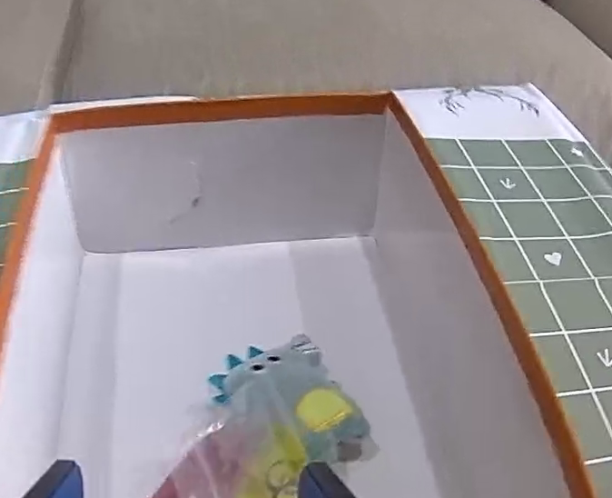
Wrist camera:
Point 574,26 vs point 486,96: is the first one nearer the camera?
Answer:
No.
Does this frame include the orange-rimmed white box?
Answer:
Yes.
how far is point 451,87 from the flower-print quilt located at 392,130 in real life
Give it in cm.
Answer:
This image doesn't seem to have a flower-print quilt in it.
Quick check: how far is point 590,164 from the green checked tablecloth located at 595,249? Give it in cm.
Answer:
13.2 centimetres.
Find a beige sofa. Give the pixel, then the depth in cm.
Answer:
204,22, 77.7 centimetres
Compared with point 524,415, is point 161,125 farther from the camera?
Answer:
Yes.
Where in the image can you see a small teal dinosaur plush?
Answer:
281,394
